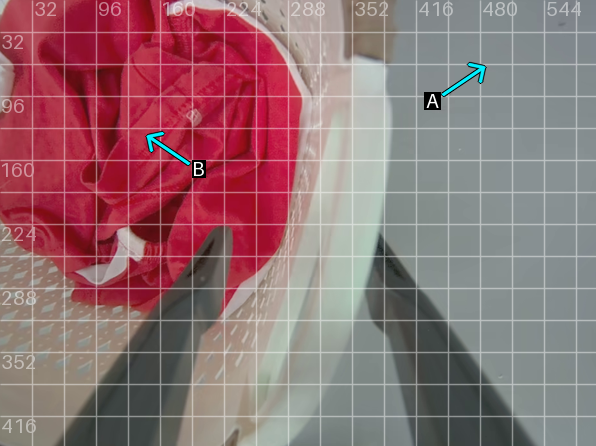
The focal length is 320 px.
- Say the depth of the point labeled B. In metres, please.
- 0.171 m
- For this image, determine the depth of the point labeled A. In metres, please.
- 0.209 m
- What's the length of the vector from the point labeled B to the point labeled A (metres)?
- 0.215 m
